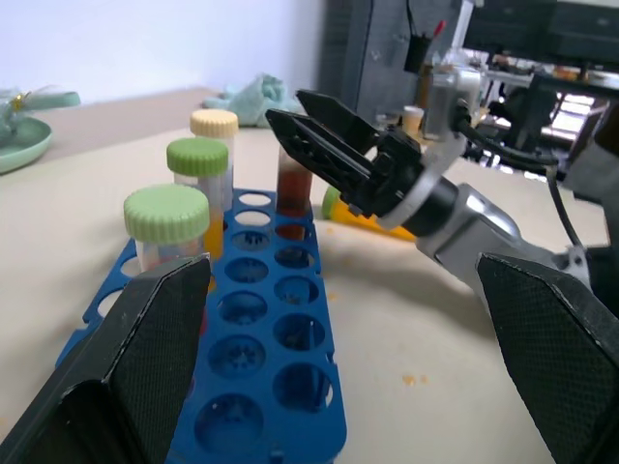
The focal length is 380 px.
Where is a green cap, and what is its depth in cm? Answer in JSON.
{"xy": [164, 215], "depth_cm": 15.2}
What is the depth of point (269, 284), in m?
0.234
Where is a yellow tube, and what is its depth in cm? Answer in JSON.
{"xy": [336, 212], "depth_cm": 39.6}
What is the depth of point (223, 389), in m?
0.167
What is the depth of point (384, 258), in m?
0.353
